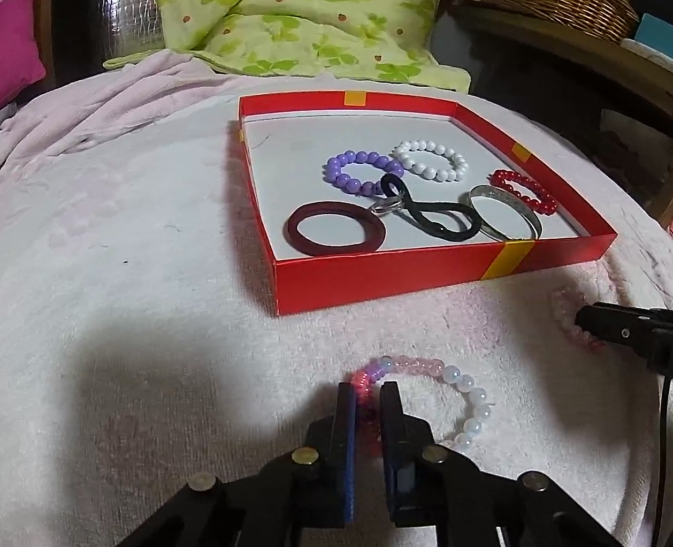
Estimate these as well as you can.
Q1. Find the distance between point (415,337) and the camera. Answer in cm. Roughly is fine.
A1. 15 centimetres.

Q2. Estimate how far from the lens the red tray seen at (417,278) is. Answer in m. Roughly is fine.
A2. 0.15 metres.

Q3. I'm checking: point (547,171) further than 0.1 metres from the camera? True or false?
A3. True.

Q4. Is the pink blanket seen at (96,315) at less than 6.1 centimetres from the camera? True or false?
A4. False.

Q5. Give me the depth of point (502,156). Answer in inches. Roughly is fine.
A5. 12 inches.

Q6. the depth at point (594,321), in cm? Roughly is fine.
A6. 15 centimetres.

